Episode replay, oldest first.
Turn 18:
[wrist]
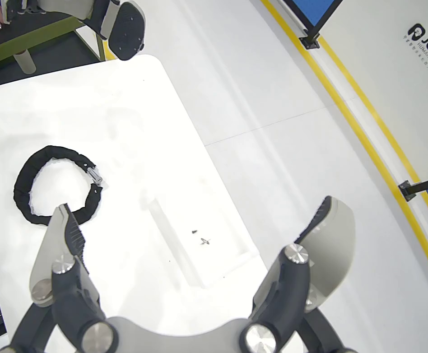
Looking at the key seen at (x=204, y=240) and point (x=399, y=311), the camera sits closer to the key seen at (x=204, y=240).
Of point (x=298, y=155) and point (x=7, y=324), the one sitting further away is point (x=298, y=155).
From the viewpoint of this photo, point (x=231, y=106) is 1.59 meters away.
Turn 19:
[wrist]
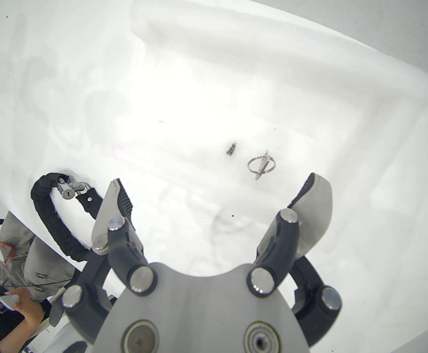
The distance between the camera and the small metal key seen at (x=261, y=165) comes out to 0.17 meters.
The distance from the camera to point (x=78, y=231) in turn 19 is 0.34 meters.
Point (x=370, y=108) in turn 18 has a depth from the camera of 2.06 meters.
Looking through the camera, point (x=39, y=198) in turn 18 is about 0.46 meters away.
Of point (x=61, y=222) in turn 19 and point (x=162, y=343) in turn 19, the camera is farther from point (x=61, y=222) in turn 19.
